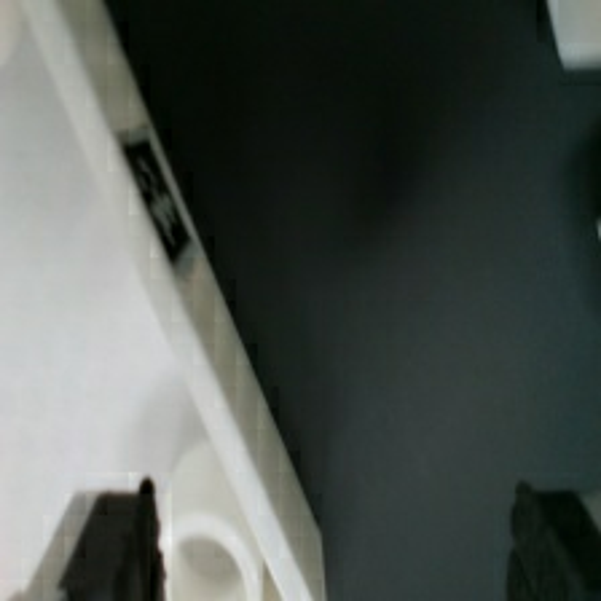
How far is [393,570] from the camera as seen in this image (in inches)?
5.93

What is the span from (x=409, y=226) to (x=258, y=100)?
51 millimetres

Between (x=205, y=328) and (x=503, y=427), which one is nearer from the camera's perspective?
(x=205, y=328)

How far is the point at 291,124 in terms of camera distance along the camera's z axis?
126 mm

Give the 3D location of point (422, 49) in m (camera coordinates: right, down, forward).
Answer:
(0.035, -0.041, 0.125)

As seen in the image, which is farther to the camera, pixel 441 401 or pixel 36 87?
pixel 441 401

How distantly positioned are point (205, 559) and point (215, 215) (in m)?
0.063

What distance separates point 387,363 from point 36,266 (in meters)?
0.110

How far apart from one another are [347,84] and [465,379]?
67 mm

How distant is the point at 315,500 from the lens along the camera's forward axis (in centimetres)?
14.5

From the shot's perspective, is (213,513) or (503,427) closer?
(213,513)

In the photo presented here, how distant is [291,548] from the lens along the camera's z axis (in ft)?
0.372

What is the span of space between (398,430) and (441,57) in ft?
0.223

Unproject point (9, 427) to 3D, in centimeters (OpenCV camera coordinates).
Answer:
(-9.4, 2.4, 13.5)

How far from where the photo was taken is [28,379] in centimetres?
13.3

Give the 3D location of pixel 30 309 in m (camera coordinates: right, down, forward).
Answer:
(-0.084, 0.002, 0.130)

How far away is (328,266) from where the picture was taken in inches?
5.25

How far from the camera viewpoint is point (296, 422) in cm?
14.0

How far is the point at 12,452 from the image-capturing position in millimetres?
136

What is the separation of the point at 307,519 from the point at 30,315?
0.305ft

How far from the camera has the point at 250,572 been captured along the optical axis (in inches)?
4.63
